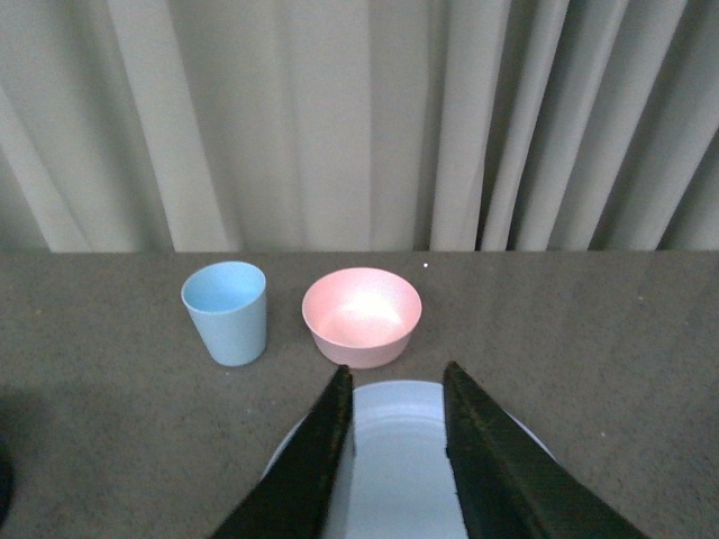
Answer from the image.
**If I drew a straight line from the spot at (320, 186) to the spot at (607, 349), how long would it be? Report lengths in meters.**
0.361 meters

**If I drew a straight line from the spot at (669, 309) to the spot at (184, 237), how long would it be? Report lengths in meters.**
0.591 meters

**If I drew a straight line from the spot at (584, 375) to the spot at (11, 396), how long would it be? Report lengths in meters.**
0.535 meters

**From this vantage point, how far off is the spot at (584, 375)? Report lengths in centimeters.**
42.8 centimeters

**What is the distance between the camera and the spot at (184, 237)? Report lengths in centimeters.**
57.9 centimeters

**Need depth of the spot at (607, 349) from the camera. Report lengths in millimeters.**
455 millimeters

